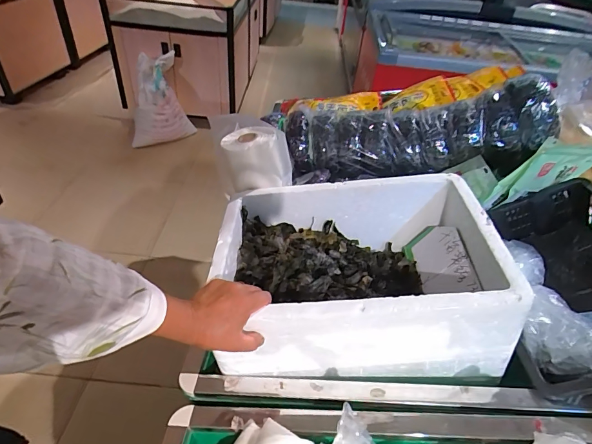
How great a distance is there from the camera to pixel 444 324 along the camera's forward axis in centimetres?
52.7

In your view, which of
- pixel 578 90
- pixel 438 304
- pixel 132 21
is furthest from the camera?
pixel 132 21

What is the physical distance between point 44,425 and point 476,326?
134.6 cm

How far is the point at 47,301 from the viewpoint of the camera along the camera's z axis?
1.102 ft

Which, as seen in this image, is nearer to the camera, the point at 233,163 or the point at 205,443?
the point at 205,443

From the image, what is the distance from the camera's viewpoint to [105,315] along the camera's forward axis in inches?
15.34

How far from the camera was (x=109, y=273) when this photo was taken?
1.299ft

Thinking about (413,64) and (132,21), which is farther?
(413,64)

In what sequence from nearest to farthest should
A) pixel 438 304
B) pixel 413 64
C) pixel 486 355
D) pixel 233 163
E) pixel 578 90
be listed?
pixel 438 304 → pixel 486 355 → pixel 233 163 → pixel 578 90 → pixel 413 64

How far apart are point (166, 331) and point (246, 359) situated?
15.5 centimetres

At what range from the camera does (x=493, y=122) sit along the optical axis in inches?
38.05

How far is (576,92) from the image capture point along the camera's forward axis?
1.41 meters

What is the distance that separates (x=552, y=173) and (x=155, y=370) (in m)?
1.30

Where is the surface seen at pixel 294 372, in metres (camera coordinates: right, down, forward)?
(-0.003, 0.234, 0.596)

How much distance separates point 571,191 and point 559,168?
2.12 inches

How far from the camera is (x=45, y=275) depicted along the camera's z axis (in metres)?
0.33

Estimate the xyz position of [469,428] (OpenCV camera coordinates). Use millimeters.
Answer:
(233, 279, 518)

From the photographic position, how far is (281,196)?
2.498 ft

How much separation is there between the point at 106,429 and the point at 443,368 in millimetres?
1142

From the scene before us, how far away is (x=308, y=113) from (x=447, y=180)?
1.572 ft

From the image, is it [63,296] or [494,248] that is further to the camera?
[494,248]

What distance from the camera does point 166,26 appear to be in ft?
7.54

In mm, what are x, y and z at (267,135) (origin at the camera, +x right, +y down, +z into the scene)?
(-57, -173, 766)
